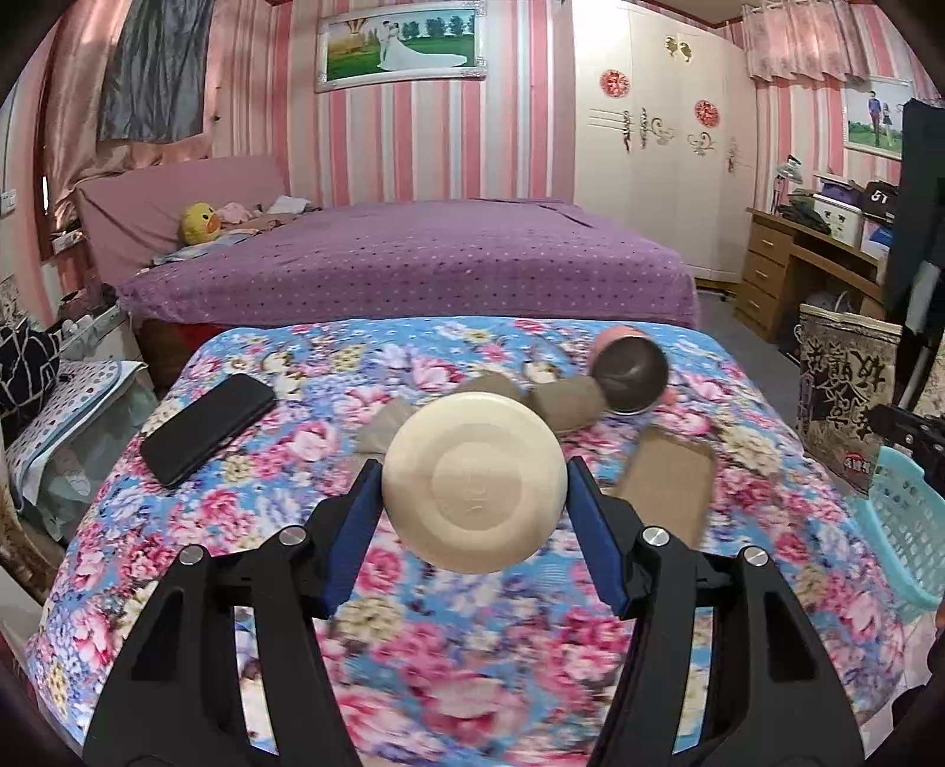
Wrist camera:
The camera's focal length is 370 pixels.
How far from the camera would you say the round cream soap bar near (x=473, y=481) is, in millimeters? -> around 103 mm
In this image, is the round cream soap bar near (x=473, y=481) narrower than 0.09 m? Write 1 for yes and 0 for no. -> 1
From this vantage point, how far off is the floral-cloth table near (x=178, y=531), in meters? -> around 0.189 m
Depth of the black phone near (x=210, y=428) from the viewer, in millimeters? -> around 273 mm
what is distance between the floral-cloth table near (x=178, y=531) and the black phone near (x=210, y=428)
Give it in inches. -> around 4.3 in
